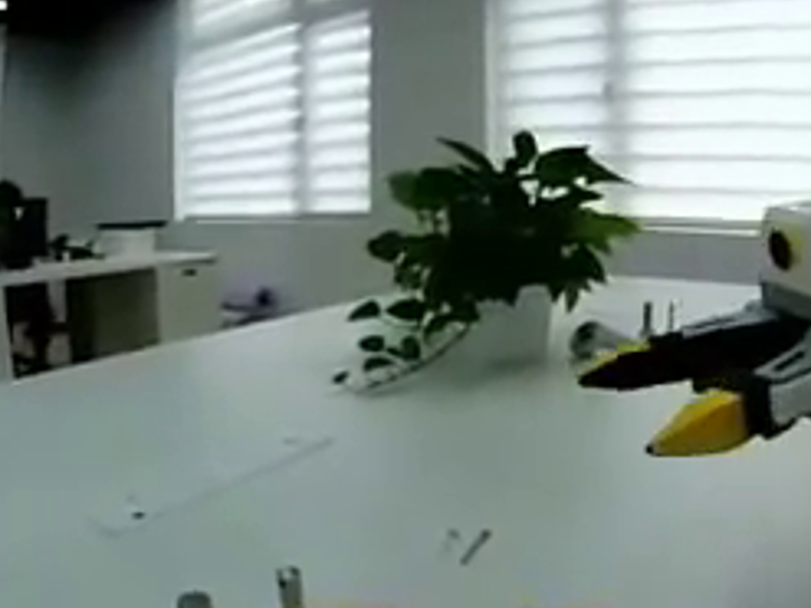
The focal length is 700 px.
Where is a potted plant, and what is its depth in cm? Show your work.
Pixel: (513, 234)
Endpoints: (388, 263), (634, 226)
Size in the image = √((634 − 388)² + (263 − 226)²) = 249 px
True size ≈ 36.5 cm
Distance = focal length × true size ÷ size in the image = 700 × 36.5 ÷ 249 = 102.6 cm
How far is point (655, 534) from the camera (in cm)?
51.9
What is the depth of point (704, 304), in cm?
166.1
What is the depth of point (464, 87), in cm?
294.4
